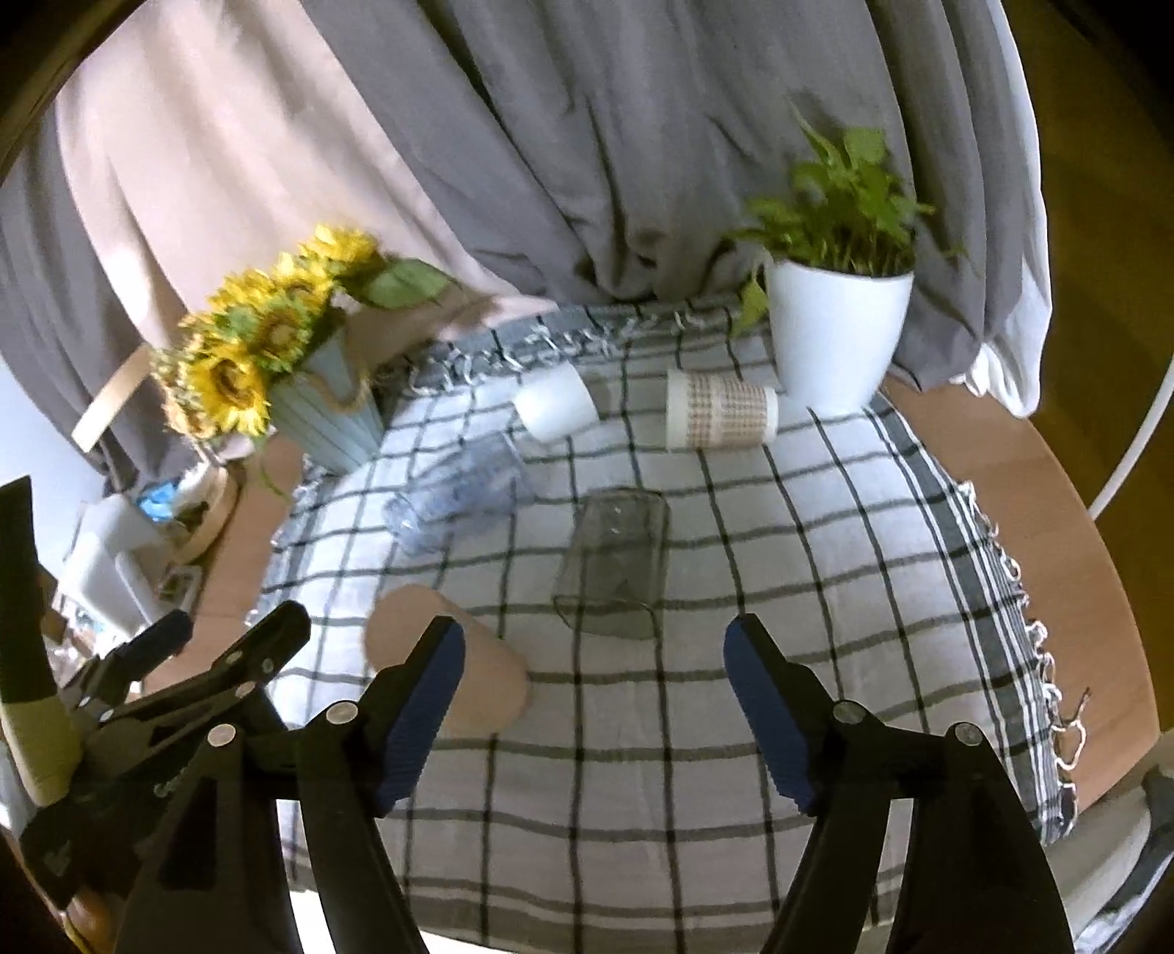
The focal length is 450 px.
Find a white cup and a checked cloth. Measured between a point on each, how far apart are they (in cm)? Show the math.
White cup: at (552, 402), depth ≈ 40.6 cm
Checked cloth: at (621, 820), depth ≈ 22.6 cm
Gap across the image ≈ 29.0 cm
Depth gap = 40.6 − 22.6 = 18.0 cm
Total distance = √(gap across the image² + depth gap²) = √(29.0² + 18.0²) = 34.1 cm
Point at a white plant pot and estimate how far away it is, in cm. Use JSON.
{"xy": [837, 326], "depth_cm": 31.3}
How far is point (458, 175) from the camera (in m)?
0.371
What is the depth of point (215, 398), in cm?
30.4
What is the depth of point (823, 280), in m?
0.285
